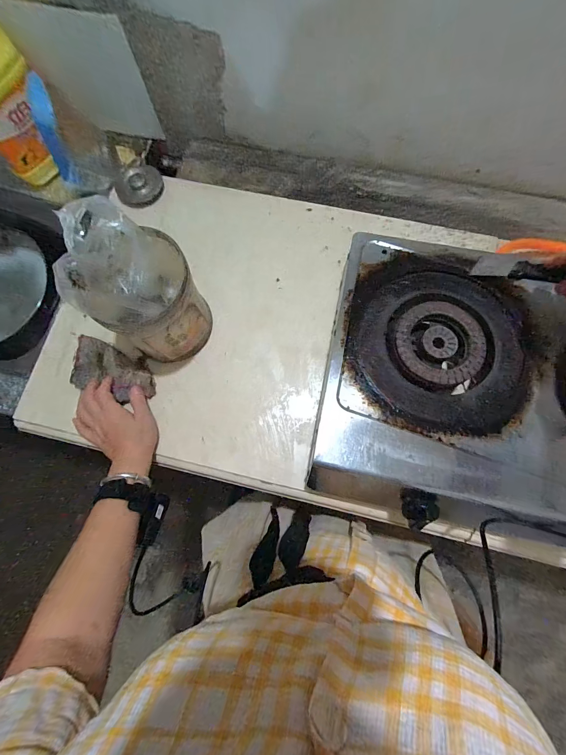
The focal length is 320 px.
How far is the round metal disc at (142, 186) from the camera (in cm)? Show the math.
Edge pixels: (114, 186), (164, 186)
Physical size ≈ 9.0 cm
Apparent size = 164 − 114 = 50 px
Depth = focal length × physical size / apparent size = 320 × 9.0 / 50 = 57.6 cm
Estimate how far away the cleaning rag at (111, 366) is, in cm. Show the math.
Edge pixels: (73, 361), (156, 390)
Physical size ≈ 13.5 cm
Apparent size = √((156 − 73)² + (390 − 361)²) = 88 px
Depth = focal length × physical size / apparent size = 320 × 13.5 / 88 = 49.1 cm
